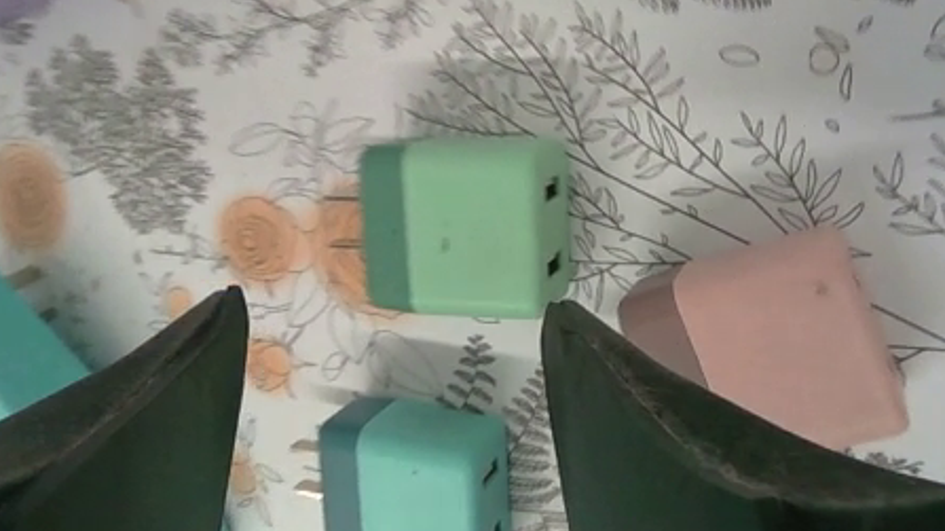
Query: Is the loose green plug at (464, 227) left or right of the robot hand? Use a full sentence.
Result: Horizontally, the loose green plug at (464, 227) is offset from the gripper to the right.
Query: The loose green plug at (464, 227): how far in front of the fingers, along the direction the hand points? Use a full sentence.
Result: The forward distance from the fingertips along the approach axis to the loose green plug at (464, 227) is 3.7 centimetres.
